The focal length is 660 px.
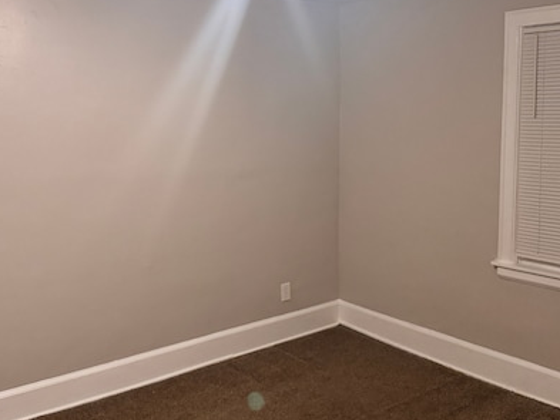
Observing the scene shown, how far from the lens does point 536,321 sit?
11.8 ft

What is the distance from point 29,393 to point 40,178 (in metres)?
1.08

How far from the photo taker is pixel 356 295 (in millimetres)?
4589

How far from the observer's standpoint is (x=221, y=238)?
158 inches

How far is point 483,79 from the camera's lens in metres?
3.63

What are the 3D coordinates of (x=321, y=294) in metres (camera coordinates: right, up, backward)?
(0.28, -0.57, -4.61)

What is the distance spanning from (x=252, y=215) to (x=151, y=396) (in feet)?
3.99

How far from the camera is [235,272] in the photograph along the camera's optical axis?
13.5ft

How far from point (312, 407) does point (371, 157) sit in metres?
1.67

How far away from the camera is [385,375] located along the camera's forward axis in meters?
3.87

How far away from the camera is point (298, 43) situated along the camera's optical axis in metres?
4.21

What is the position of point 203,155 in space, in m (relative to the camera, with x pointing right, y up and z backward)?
(-0.45, 0.32, -3.84)

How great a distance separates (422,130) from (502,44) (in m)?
0.71

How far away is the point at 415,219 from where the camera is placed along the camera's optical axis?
163 inches

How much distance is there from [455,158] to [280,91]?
1.16 metres

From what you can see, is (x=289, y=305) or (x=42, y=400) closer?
(x=42, y=400)

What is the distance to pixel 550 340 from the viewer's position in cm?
354

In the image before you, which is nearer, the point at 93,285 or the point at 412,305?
the point at 93,285

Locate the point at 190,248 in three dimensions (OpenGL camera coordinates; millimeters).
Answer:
(-526, -223, -3876)

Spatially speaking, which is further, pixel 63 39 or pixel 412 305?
pixel 412 305

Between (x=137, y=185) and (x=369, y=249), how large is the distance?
167 centimetres
